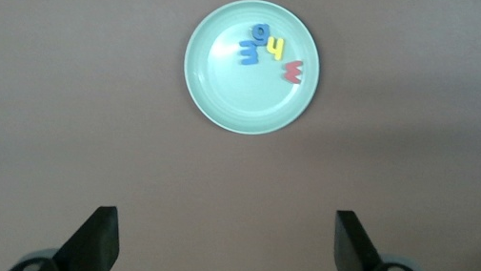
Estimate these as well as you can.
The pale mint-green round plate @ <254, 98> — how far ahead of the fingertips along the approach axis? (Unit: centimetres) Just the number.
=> 41.1
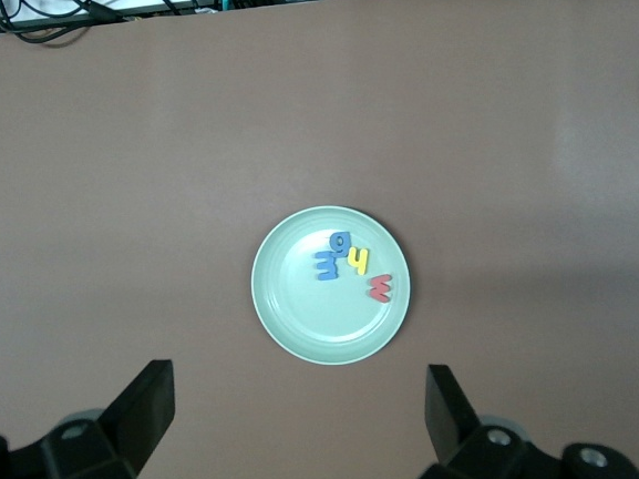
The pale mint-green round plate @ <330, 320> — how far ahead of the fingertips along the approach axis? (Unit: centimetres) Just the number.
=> 38.4
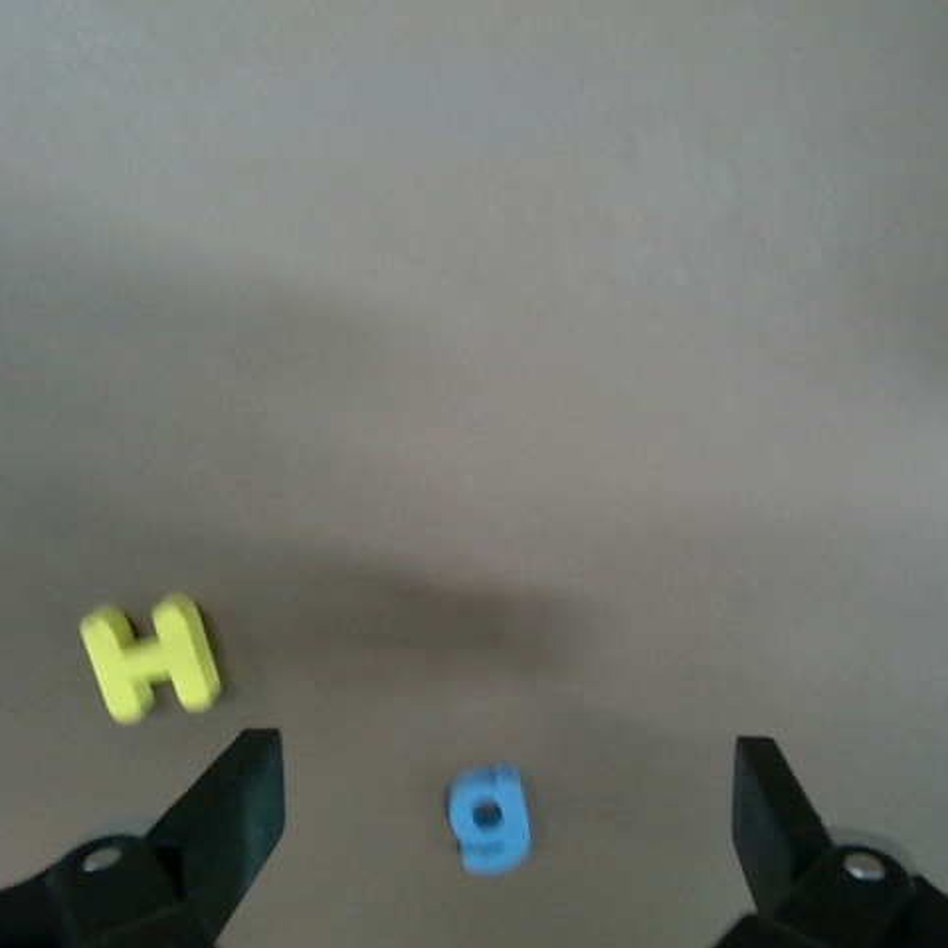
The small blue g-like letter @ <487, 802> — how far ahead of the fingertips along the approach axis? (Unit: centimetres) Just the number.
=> 7.5
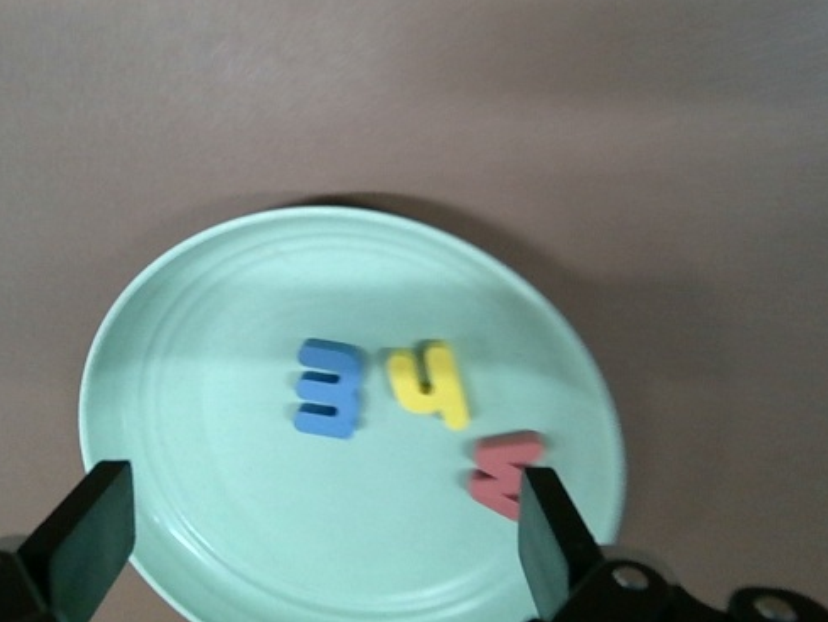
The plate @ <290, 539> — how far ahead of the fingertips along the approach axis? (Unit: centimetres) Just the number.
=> 10.5
